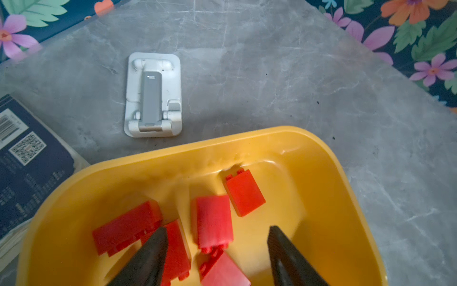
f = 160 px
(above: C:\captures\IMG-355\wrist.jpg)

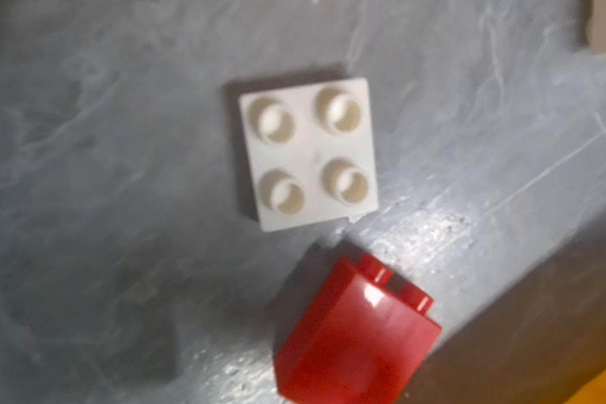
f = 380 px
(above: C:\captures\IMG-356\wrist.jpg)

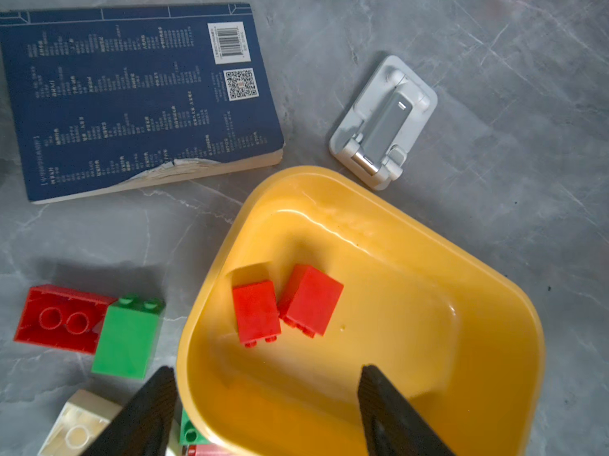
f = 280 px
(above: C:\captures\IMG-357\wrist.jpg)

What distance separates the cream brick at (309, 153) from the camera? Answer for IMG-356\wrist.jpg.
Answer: 9 centimeters.
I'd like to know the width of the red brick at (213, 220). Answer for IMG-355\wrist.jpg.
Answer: 3 centimeters.
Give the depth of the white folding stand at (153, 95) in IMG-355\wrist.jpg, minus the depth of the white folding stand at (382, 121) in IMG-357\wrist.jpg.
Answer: -5 centimeters.
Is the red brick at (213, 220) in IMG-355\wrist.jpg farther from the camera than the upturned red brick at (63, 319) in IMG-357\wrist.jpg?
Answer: No.
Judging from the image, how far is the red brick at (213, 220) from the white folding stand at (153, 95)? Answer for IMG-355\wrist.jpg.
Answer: 14 centimeters.
